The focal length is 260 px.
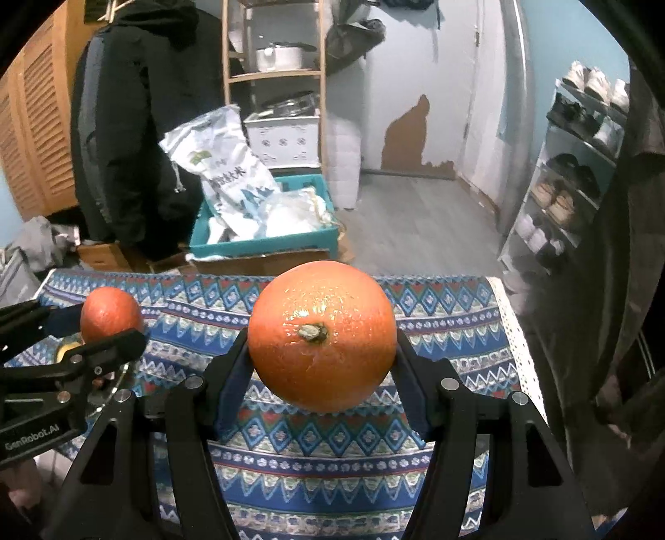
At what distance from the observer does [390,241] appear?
1102 mm

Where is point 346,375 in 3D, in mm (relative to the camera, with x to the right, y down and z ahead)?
(8, 35, 80)

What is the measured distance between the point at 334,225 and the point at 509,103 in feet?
4.62

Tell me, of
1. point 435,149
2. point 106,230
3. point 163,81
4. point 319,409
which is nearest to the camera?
point 319,409

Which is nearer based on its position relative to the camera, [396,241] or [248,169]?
[248,169]

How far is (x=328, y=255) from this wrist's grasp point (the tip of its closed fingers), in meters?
0.49

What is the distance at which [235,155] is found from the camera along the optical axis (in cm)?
60.2

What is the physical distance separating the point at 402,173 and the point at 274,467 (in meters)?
1.74

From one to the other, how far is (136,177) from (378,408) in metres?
0.75

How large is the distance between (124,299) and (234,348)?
0.279 feet

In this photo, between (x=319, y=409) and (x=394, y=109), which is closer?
(x=319, y=409)

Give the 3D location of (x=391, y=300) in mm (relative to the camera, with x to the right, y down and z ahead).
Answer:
(112, 51, 396)

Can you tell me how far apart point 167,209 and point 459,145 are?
1.74 m

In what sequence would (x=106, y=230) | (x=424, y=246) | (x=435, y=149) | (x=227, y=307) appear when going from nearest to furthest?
(x=227, y=307) → (x=106, y=230) → (x=424, y=246) → (x=435, y=149)

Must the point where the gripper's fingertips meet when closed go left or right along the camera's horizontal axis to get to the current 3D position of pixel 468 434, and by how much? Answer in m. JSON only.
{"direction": "right", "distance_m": 0.038}

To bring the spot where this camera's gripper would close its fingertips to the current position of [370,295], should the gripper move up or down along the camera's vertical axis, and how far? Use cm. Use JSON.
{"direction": "up", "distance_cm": 2.7}

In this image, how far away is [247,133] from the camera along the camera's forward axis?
0.66 metres

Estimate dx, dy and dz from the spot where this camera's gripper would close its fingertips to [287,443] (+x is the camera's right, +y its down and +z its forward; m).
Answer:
(-0.042, 0.178, 0.132)

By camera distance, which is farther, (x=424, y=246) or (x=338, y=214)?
(x=338, y=214)

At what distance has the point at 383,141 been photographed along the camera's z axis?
1448mm

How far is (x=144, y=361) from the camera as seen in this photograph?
0.976 feet

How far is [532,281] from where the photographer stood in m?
0.81

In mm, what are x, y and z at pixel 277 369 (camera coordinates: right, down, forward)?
(-15, 35, 84)

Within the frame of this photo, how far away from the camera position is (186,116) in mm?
529

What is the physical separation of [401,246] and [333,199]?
16.11 inches

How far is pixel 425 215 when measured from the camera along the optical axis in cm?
126.0

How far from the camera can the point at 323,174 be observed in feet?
2.52
